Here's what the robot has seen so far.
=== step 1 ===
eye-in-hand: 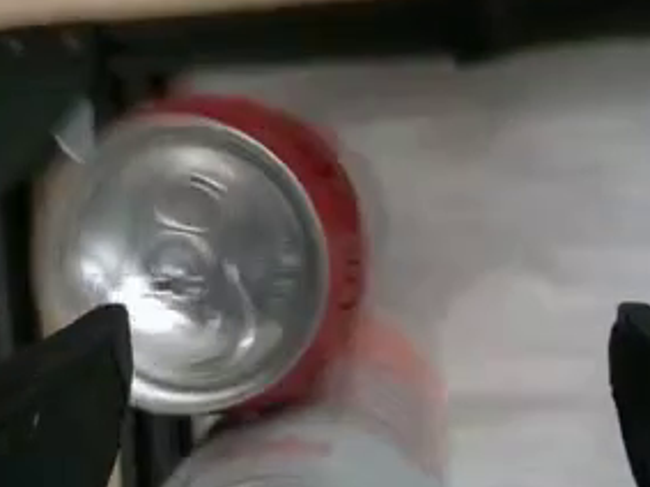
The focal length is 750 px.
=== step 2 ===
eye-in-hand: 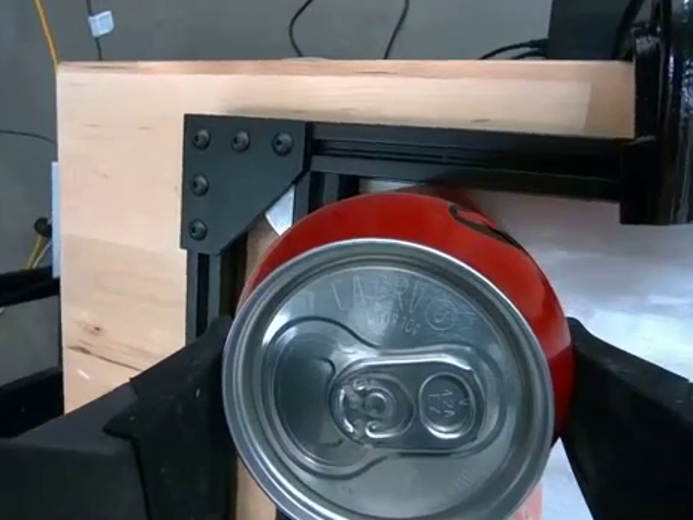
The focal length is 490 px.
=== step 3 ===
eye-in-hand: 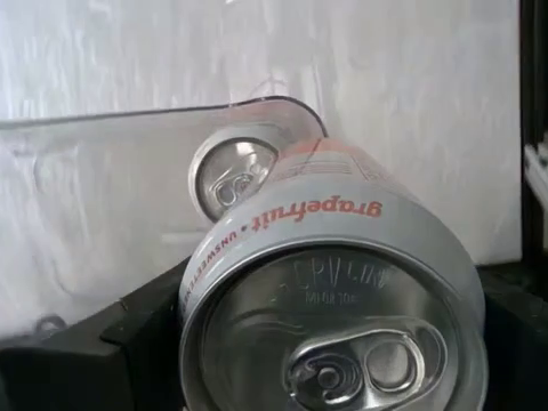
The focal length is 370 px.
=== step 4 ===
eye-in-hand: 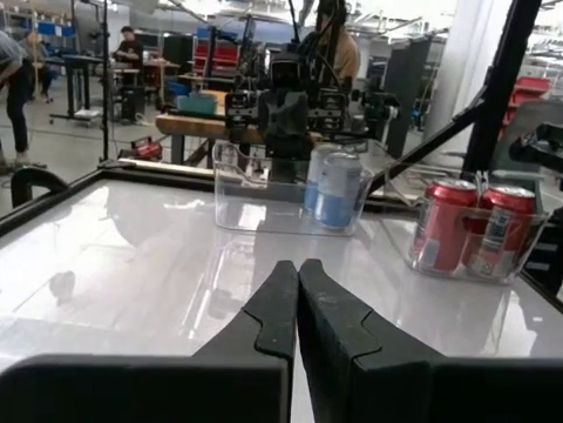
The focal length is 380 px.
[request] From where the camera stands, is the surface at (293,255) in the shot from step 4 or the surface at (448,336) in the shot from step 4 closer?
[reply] The surface at (448,336) in the shot from step 4
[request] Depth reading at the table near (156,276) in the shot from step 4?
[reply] 447 millimetres
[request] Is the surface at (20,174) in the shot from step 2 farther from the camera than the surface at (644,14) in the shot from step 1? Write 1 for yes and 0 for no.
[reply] 1
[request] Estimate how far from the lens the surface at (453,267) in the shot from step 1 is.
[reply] 254 millimetres
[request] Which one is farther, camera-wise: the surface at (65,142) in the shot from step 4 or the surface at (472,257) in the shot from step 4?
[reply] The surface at (65,142) in the shot from step 4
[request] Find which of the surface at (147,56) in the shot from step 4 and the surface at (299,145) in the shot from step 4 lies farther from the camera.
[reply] The surface at (147,56) in the shot from step 4
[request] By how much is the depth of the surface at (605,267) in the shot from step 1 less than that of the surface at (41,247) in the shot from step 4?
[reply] 230 millimetres
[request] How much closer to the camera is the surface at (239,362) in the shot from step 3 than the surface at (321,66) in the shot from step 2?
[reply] 126 millimetres
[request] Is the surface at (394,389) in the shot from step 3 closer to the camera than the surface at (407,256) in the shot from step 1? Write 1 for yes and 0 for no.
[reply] 1
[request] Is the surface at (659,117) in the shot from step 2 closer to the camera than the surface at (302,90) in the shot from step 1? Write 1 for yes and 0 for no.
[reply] 1
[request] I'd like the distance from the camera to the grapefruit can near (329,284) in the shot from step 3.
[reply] 70 millimetres
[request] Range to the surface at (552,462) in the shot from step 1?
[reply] 258 millimetres
